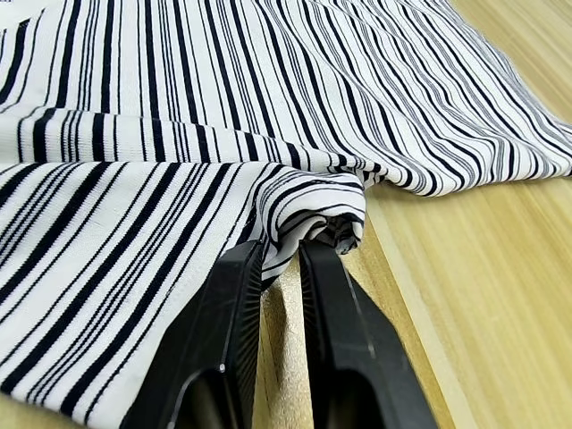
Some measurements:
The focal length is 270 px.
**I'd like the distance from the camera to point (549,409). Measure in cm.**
10.6 centimetres

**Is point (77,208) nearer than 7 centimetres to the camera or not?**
No

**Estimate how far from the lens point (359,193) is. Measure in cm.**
10.2 centimetres

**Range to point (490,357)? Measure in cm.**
11.2 centimetres

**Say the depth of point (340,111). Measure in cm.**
16.2 centimetres

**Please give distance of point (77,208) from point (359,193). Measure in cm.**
9.7 centimetres

